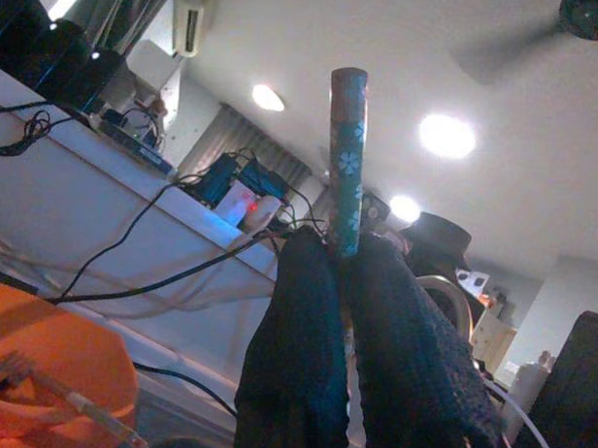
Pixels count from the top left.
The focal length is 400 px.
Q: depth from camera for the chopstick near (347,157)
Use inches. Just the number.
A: 3.3
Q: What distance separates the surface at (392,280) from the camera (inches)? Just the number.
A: 2.9
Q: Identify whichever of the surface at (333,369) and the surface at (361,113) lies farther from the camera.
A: surface at (361,113)
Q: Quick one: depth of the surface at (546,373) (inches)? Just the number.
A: 24.4
